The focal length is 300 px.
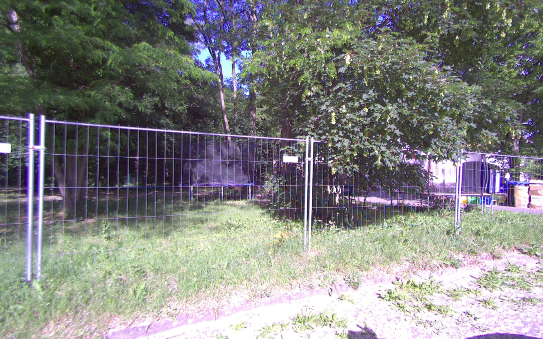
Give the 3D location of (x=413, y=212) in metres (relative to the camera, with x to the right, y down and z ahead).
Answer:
(4.84, 1.40, 10.04)

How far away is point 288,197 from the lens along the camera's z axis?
7.79 m

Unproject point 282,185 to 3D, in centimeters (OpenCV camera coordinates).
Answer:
(31, 43, 822)

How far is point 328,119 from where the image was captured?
15.7 feet

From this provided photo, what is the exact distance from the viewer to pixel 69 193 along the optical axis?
8641 mm

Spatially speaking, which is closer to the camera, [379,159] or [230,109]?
[379,159]

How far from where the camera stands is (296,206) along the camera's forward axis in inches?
316

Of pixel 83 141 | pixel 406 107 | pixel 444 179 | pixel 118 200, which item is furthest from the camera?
pixel 118 200

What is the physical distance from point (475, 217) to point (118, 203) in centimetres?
1200

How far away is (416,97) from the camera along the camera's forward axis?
16.3 ft

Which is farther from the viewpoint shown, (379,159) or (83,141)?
(83,141)

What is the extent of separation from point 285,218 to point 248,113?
12.5 metres

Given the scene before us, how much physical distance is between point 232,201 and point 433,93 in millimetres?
9408

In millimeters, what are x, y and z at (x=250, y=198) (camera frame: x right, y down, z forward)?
(-944, 1275, 13372)

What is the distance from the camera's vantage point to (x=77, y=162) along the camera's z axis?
8.83 m

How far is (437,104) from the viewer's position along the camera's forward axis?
4254 mm

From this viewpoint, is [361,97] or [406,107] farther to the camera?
[361,97]

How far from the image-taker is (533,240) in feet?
19.7

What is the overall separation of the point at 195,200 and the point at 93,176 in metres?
15.6

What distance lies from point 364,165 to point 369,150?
2.87 meters

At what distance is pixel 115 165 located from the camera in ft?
75.0

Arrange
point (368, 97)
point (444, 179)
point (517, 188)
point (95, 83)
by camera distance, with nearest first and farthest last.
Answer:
point (368, 97)
point (95, 83)
point (444, 179)
point (517, 188)

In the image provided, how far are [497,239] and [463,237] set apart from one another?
0.98 m
